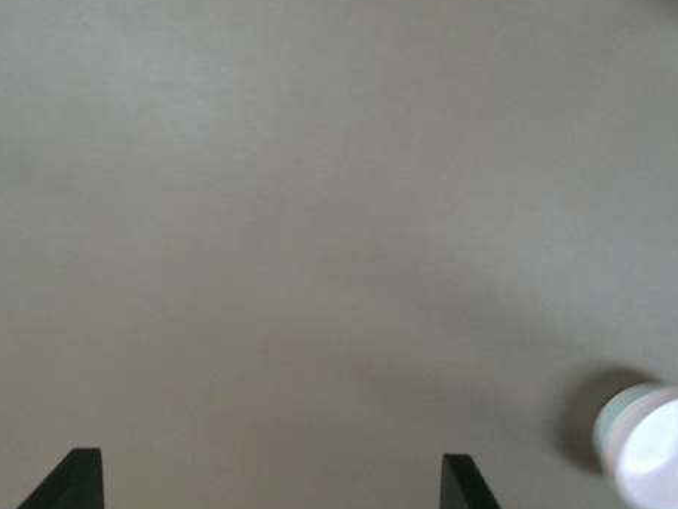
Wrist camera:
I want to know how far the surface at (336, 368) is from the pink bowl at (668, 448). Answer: about 0.325 metres
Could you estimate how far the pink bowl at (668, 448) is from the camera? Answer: about 0.555 metres
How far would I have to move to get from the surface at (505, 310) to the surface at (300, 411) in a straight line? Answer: about 0.229 metres
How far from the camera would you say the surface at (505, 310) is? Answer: about 0.577 metres
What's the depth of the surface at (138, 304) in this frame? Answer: about 0.558 metres
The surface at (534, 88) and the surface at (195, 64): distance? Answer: about 0.319 metres
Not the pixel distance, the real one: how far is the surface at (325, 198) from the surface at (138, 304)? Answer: about 0.212 metres
